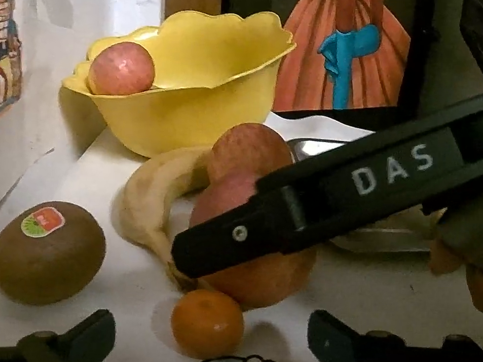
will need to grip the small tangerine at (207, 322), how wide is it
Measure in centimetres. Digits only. 3.2
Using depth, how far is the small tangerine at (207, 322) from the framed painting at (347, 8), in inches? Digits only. 35.5
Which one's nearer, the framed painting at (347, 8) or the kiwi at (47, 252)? kiwi
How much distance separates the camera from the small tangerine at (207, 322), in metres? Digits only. 0.154
